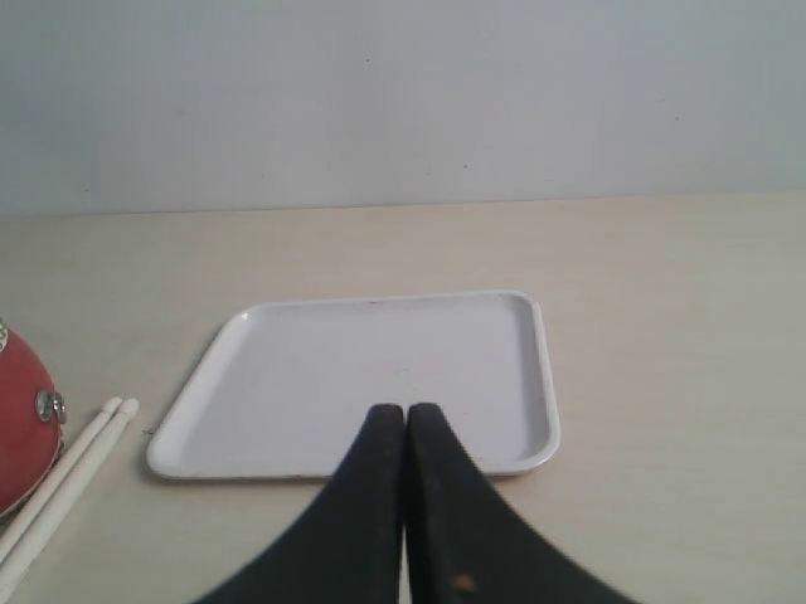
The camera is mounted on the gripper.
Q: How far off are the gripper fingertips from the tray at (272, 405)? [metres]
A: 0.335
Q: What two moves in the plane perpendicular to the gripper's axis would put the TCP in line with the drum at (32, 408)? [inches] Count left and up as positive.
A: +9.1, -5.6
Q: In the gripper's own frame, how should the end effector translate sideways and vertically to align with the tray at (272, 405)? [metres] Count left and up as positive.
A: +0.088, -0.164
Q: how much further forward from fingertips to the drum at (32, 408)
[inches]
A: 9.6
